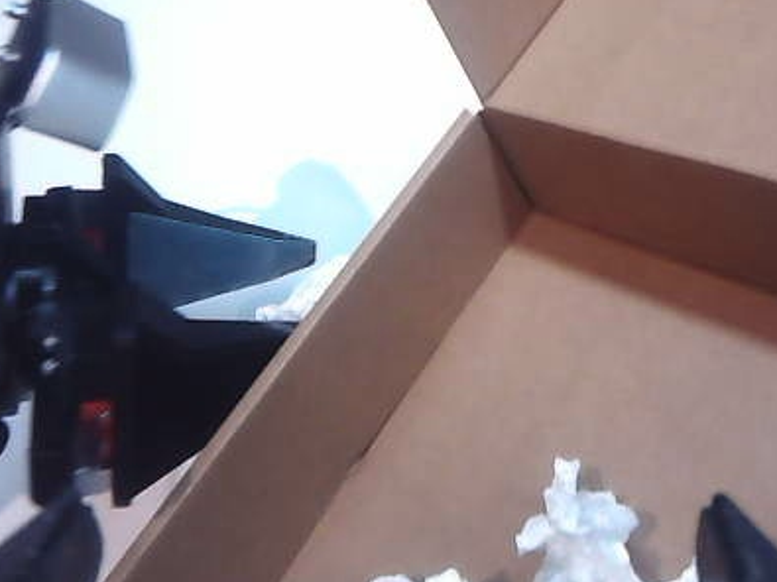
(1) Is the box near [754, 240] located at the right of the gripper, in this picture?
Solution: yes
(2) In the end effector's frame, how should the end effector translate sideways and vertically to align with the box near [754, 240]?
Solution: You'd move 3.5 in right and 3.1 in down.
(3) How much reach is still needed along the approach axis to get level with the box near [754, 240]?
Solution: Close to 6.4 in.
